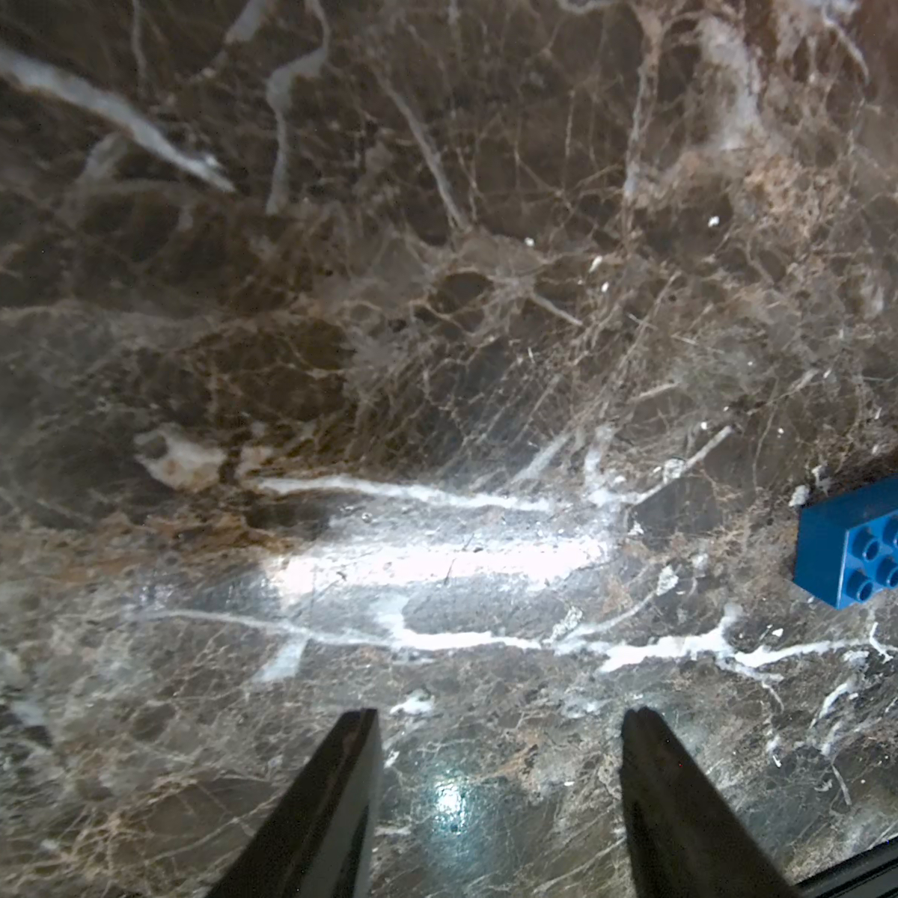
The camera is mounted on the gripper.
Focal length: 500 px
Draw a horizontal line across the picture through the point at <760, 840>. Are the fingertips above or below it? above
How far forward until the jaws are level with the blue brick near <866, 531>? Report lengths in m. 0.086 meters
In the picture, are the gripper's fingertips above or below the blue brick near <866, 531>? below
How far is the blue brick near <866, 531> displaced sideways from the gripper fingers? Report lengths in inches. right 5.2 inches
